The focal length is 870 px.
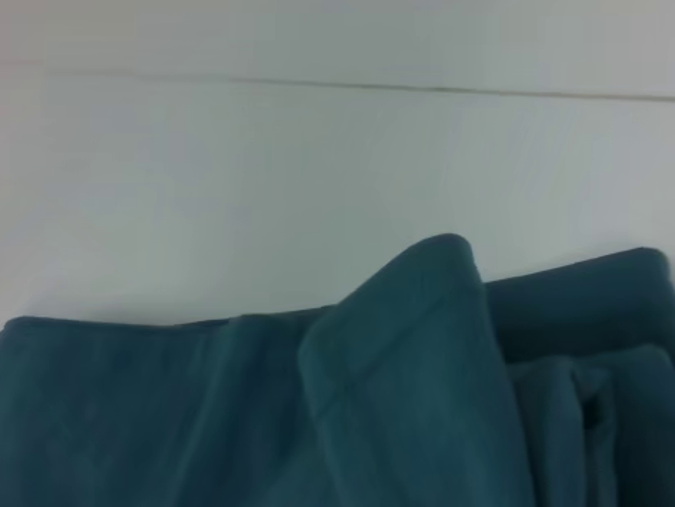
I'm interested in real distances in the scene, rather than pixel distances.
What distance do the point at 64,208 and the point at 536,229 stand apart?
21.3cm

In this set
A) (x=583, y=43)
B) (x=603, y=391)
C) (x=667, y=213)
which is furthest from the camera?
(x=583, y=43)

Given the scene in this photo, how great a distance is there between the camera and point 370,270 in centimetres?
32.7

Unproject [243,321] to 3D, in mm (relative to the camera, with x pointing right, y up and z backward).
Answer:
(-34, -25, -317)

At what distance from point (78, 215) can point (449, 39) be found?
181 mm

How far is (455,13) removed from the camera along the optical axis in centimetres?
38.6

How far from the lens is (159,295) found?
1.155ft

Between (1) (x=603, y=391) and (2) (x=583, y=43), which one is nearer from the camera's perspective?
(1) (x=603, y=391)

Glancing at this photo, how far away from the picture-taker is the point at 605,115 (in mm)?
332

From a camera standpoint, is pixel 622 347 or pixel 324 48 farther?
pixel 324 48

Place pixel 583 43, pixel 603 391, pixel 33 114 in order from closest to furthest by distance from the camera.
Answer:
1. pixel 603 391
2. pixel 583 43
3. pixel 33 114

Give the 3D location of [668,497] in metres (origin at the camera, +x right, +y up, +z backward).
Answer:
(0.090, -0.067, -0.240)

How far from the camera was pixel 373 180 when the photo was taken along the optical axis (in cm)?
34.9

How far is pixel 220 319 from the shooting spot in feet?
1.091

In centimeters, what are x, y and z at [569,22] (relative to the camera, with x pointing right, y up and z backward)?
(9.5, 9.5, -36.3)

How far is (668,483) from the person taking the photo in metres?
0.242

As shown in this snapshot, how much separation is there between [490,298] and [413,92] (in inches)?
4.29

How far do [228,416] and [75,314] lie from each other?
0.099m

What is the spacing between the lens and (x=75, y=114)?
1.412 feet

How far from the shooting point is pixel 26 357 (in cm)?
33.3

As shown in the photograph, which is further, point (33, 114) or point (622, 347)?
point (33, 114)

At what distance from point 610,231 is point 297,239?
118 mm

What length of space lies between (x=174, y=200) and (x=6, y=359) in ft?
0.312
